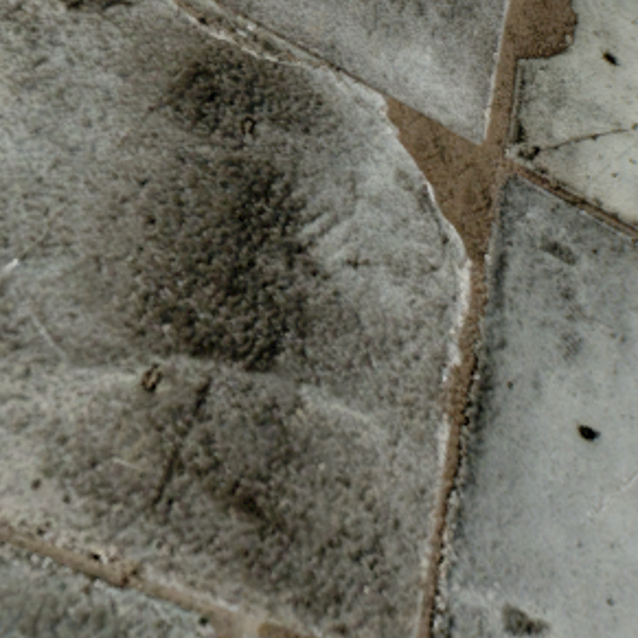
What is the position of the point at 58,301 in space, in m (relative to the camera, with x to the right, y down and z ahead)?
(-0.72, -0.05, 1.86)

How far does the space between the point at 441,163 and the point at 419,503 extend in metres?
1.31

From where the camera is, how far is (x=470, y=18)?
3192 mm

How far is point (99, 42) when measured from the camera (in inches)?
88.5

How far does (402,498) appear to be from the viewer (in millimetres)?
2110

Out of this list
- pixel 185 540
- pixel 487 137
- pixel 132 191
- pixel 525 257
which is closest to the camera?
pixel 185 540

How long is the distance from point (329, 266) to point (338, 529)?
0.83 metres

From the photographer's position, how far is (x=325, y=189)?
2.44 metres

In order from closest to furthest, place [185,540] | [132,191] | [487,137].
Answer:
[185,540]
[132,191]
[487,137]

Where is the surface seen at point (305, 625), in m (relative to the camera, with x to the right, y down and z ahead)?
(-0.04, 0.80, 1.84)

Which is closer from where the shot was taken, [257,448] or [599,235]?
[257,448]

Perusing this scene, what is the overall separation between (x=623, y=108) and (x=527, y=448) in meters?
1.92

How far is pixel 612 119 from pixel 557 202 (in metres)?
0.72

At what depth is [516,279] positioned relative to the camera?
268 centimetres

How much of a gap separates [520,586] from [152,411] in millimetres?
1230

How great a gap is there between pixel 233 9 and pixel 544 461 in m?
1.94

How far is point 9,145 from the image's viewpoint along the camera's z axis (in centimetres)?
197

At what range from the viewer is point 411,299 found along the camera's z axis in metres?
2.42

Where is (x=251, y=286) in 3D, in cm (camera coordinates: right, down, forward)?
(-22, -10, 215)

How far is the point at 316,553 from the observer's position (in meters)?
1.93

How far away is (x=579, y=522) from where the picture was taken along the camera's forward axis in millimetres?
2373

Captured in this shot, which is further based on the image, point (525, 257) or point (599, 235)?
point (599, 235)

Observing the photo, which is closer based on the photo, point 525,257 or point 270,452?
point 270,452
